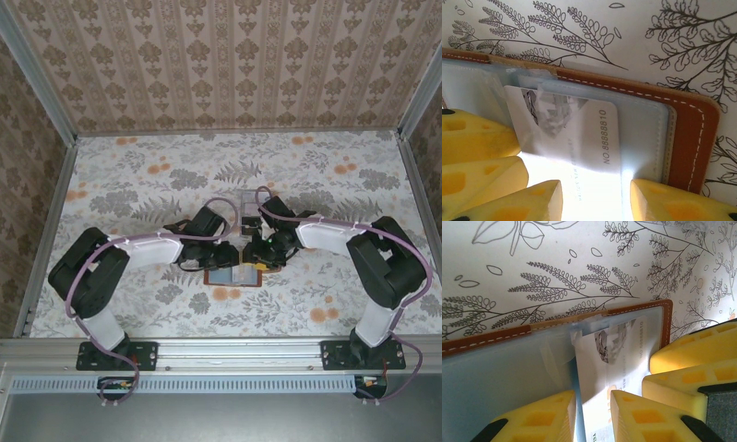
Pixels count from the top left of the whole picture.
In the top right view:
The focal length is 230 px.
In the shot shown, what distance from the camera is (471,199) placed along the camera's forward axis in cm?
7.9

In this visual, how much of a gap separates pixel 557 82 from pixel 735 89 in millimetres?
59

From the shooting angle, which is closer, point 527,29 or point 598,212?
point 527,29

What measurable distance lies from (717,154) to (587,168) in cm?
5.1

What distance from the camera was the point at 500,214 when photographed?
7.1cm

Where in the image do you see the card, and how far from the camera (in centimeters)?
(575, 128), 9.2 centimeters

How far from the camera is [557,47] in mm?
88

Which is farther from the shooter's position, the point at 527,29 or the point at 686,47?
the point at 527,29

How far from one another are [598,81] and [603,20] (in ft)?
0.07

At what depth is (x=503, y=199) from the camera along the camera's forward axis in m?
0.08

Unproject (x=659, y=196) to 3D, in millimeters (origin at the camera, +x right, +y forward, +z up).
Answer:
(23, 75, -28)

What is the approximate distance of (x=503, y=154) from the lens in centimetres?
12.0

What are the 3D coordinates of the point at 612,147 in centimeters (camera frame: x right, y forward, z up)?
(0.9, 8.8, -1.4)

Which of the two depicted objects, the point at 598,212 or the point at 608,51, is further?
the point at 598,212

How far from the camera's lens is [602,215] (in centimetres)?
11.6

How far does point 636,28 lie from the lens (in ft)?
0.22

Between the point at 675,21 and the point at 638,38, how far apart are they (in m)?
0.01

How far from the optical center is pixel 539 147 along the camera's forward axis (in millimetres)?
111
